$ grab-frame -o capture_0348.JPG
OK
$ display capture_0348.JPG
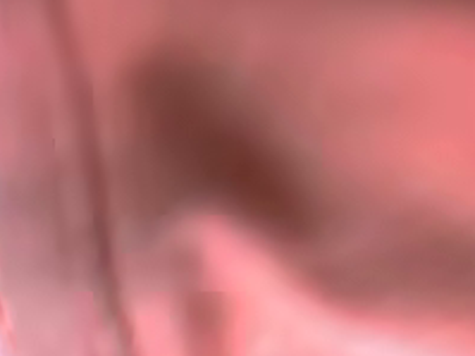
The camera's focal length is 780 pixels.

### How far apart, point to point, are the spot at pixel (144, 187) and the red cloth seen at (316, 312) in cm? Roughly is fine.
About 4 cm, straight-line.

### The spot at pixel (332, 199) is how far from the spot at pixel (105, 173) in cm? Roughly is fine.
Just about 4 cm.

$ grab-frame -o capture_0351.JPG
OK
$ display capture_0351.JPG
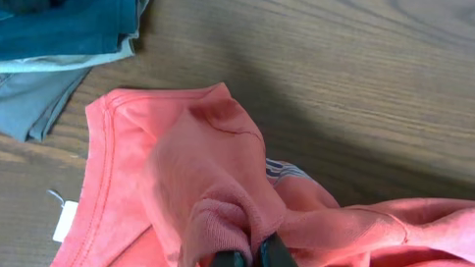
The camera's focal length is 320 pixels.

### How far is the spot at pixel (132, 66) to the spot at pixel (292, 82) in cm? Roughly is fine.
Roughly 16 cm.

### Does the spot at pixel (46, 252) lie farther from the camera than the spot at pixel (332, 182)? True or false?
False.

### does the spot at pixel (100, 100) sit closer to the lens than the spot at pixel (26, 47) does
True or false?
False.

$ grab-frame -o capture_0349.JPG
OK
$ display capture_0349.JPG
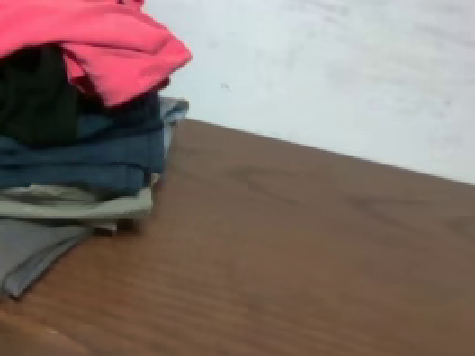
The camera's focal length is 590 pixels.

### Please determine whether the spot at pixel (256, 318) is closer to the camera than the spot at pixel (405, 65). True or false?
True.

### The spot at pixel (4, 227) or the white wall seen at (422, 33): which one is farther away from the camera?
I'd go with the white wall seen at (422, 33).

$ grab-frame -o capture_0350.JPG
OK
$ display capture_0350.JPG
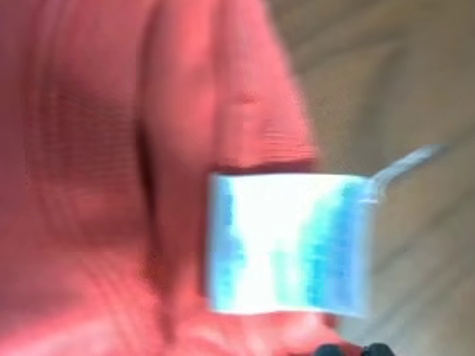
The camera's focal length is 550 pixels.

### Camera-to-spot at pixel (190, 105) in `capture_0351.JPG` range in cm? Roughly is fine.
Roughly 29 cm from the viewpoint.

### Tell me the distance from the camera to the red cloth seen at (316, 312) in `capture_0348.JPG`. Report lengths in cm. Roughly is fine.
Maybe 15 cm.

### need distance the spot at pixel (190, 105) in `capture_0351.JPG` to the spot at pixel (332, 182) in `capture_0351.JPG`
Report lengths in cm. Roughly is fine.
Straight line: 16 cm.

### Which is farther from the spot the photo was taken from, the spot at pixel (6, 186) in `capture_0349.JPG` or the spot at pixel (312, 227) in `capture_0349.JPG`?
The spot at pixel (312, 227) in `capture_0349.JPG` is further.

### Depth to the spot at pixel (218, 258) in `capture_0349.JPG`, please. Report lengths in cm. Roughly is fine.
The spot at pixel (218, 258) in `capture_0349.JPG` sits about 42 cm away.

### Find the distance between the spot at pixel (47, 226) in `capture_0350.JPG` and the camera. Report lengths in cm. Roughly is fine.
I'd estimate 18 cm.

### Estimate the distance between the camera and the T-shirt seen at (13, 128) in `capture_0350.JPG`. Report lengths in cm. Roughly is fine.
The depth is 18 cm.

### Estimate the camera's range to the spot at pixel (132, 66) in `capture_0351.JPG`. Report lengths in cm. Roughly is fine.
I'd estimate 31 cm.

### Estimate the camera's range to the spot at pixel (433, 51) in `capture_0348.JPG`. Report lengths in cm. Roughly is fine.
The camera is 13 cm from the spot at pixel (433, 51) in `capture_0348.JPG`.

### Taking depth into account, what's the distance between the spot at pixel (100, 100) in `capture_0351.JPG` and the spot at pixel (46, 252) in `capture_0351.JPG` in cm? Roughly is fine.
Best guess: 13 cm.

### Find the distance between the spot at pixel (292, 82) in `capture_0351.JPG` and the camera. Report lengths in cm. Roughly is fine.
33 cm.

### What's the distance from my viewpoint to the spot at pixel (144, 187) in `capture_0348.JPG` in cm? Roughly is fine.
About 15 cm.

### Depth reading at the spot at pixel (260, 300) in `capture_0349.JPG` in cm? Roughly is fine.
39 cm, roughly.

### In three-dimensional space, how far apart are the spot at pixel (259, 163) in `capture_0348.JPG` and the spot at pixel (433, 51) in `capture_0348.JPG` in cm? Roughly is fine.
About 4 cm.

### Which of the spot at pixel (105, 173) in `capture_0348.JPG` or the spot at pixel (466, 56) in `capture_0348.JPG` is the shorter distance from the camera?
That's the spot at pixel (466, 56) in `capture_0348.JPG`.

